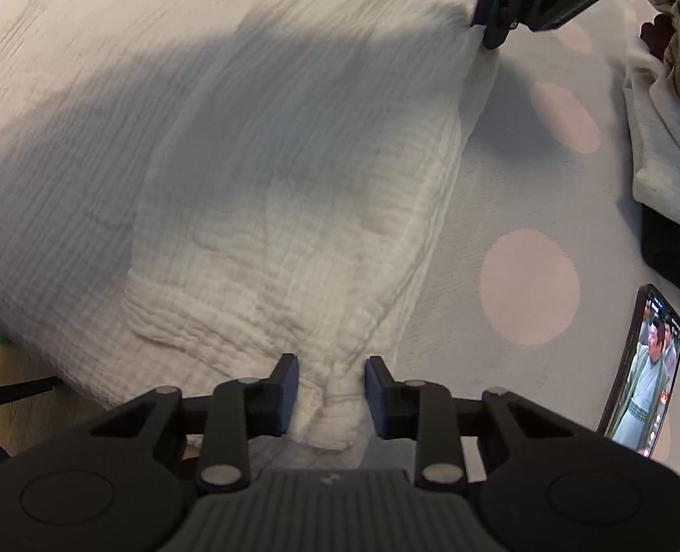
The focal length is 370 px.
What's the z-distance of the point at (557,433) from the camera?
7.0 cm or so.
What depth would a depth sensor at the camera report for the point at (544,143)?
Depth: 22.1 cm.
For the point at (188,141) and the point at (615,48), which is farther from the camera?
I think the point at (615,48).
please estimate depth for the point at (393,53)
Its depth is about 20.0 cm.
